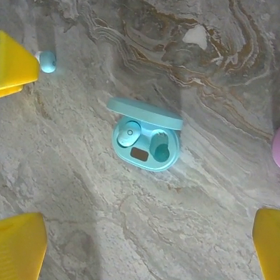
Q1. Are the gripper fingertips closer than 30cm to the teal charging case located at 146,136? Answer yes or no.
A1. Yes

